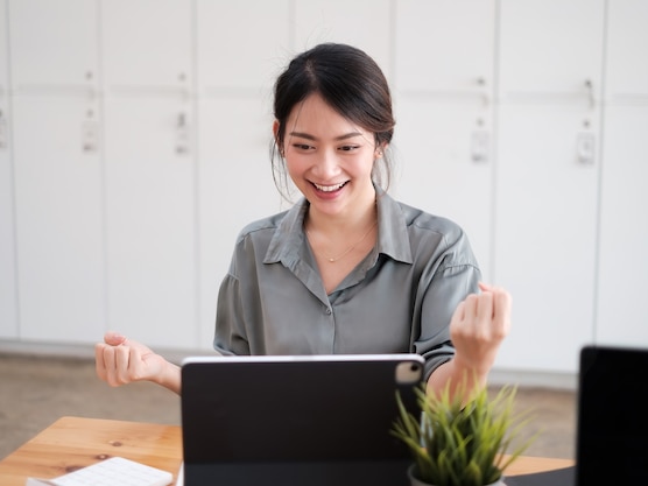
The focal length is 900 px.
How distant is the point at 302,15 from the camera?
381 centimetres

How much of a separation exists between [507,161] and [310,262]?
2172 millimetres

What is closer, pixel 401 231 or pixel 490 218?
pixel 401 231

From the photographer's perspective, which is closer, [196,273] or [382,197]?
[382,197]

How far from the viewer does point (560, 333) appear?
3.73 metres

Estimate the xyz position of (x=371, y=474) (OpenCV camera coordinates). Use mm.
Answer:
(55, 270, 1043)

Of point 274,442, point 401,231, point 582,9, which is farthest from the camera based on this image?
point 582,9

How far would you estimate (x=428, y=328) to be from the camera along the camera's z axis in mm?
1580

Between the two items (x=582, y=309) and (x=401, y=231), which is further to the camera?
(x=582, y=309)

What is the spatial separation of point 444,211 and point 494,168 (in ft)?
0.90

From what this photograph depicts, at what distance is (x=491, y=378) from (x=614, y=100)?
1272 millimetres

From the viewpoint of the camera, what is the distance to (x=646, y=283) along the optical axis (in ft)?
11.9

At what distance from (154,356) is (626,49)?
271 cm

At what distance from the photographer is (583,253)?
3655 millimetres

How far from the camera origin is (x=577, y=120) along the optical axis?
3.59 metres

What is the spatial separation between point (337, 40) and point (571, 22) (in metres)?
0.95

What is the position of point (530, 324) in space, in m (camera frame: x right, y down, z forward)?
(0.87, 0.34, 3.74)

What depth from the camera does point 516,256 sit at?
3.72 meters

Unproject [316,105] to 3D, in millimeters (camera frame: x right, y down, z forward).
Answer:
(-13, -241, 1573)

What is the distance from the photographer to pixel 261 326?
1716mm

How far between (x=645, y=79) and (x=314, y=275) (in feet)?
7.80

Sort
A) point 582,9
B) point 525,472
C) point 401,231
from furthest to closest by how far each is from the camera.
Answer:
point 582,9 > point 401,231 > point 525,472

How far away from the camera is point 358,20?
12.2 ft
